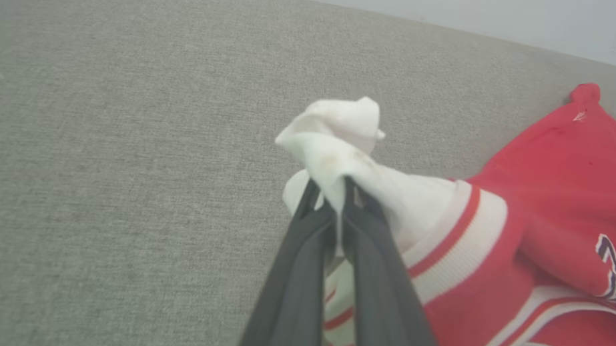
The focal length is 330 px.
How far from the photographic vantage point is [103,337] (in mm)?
150

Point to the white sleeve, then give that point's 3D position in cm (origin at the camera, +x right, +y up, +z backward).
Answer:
(339, 133), at (0.8, 1.1, -8.9)

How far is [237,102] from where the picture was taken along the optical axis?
239mm

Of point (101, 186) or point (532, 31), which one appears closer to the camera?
point (101, 186)

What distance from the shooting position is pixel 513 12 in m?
0.568

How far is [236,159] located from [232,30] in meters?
0.163

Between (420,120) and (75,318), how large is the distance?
240 mm

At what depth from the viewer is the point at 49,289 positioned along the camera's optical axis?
6.18 inches

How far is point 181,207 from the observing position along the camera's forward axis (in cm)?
18.5

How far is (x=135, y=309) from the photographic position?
0.157 m

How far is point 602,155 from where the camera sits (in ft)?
0.837

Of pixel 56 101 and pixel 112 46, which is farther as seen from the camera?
pixel 112 46

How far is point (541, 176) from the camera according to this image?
229 millimetres

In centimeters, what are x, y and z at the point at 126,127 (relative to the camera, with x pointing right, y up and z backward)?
(-11.2, 2.9, -21.1)

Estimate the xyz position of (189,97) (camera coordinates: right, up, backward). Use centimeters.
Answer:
(-8.3, 5.4, -23.6)

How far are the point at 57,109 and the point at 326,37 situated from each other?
22.7cm

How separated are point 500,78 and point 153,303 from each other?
364mm

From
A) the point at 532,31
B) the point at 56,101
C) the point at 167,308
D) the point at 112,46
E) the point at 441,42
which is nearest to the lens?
the point at 167,308
